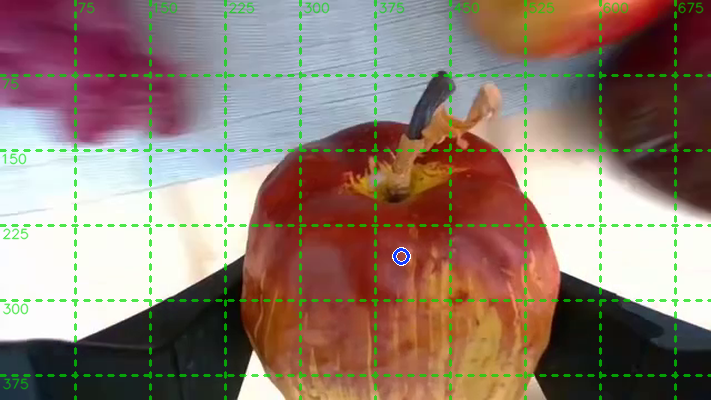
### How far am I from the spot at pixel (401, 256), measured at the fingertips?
Approx. 47mm.

